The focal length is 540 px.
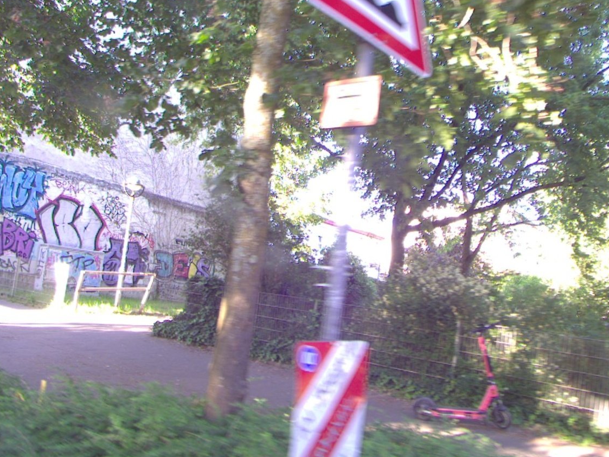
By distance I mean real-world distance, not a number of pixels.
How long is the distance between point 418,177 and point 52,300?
539 inches

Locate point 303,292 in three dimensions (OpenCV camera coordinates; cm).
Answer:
(0, 117, 1013)

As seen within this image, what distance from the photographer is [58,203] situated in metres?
18.7

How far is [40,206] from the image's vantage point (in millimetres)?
18202

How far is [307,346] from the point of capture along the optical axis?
867 cm

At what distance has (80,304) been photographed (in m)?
14.7

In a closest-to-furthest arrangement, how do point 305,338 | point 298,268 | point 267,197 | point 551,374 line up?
point 267,197, point 551,374, point 305,338, point 298,268

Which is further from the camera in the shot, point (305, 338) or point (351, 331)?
point (351, 331)

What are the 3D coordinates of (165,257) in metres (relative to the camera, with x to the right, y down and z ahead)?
(-5.58, 1.15, 22.10)

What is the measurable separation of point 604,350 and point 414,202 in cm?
414

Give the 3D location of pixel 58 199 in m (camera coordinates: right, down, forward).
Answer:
(-8.22, -0.91, 18.69)

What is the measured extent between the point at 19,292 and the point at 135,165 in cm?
709

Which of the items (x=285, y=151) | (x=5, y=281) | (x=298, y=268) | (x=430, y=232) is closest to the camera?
(x=285, y=151)

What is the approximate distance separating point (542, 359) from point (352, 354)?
3.09 metres

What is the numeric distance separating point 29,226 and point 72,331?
851 cm

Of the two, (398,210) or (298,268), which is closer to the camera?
(298,268)

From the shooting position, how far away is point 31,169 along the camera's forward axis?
17970 mm

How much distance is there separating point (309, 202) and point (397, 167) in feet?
59.7

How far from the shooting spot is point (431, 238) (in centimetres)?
1371

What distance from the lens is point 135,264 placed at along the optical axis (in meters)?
21.0

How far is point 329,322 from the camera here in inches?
344

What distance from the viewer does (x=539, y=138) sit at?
337 cm

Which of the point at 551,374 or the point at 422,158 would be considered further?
the point at 551,374
